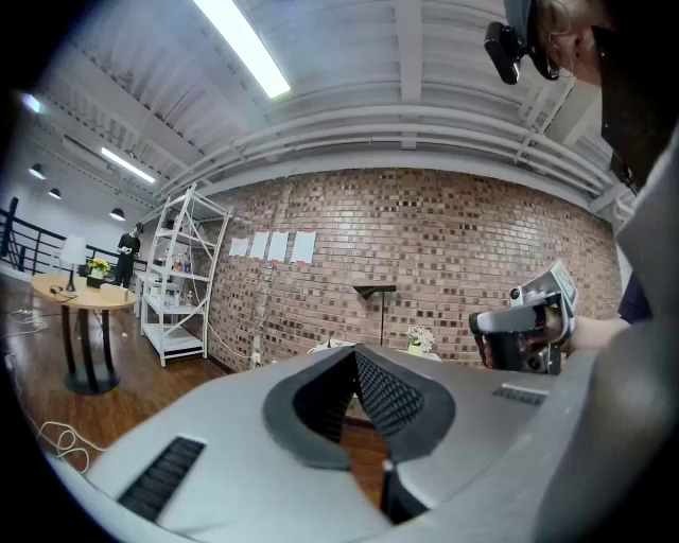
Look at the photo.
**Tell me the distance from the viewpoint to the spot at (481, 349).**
around 17 cm

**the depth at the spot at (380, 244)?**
around 127 cm

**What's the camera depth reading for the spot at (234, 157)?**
around 152 cm

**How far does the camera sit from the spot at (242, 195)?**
around 180 cm

